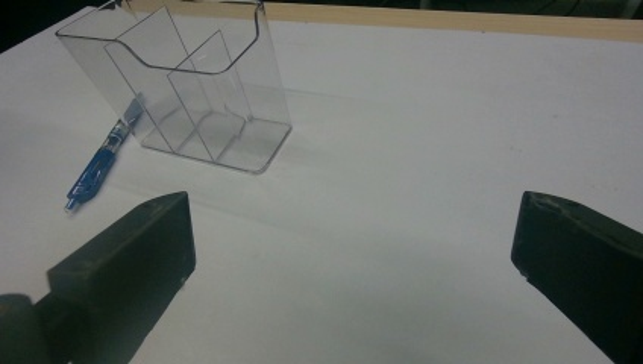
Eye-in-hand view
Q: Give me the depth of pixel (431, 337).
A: About 16.2cm
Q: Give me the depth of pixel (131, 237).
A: About 6.4cm
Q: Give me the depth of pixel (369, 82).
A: About 30.6cm
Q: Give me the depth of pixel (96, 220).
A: About 24.1cm
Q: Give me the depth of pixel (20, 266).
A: About 22.4cm
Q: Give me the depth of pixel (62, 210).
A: About 25.4cm
